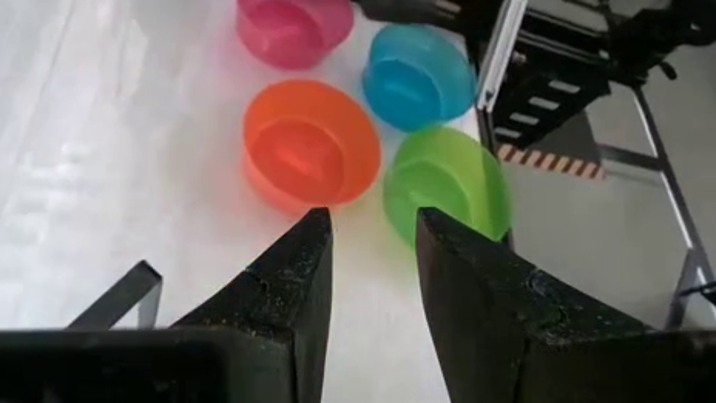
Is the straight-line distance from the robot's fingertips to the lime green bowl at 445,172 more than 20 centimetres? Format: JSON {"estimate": true}
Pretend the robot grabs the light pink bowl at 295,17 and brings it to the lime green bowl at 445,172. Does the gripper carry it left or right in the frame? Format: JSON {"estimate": "right"}
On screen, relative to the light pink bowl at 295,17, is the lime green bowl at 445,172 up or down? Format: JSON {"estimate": "down"}
